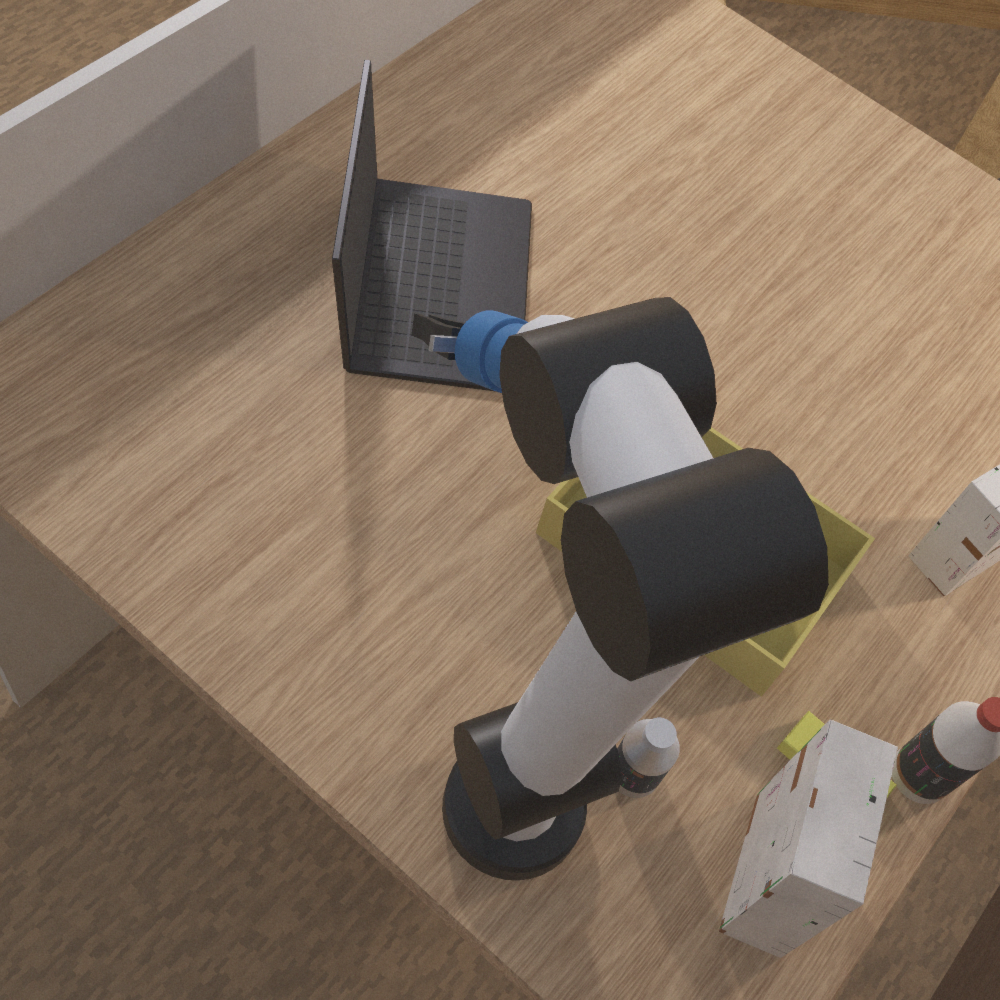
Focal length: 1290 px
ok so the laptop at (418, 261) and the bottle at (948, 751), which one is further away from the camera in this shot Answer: the laptop
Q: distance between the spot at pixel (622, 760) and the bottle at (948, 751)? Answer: 1.0 feet
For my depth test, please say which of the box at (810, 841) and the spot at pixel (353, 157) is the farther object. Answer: the spot at pixel (353, 157)
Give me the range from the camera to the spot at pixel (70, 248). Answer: 4.9 feet
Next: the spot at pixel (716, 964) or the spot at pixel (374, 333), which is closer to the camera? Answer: the spot at pixel (716, 964)
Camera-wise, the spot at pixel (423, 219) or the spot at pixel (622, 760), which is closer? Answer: the spot at pixel (622, 760)
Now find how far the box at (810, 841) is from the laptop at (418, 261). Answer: 2.8 feet
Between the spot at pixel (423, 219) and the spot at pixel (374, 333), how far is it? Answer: 0.6 feet
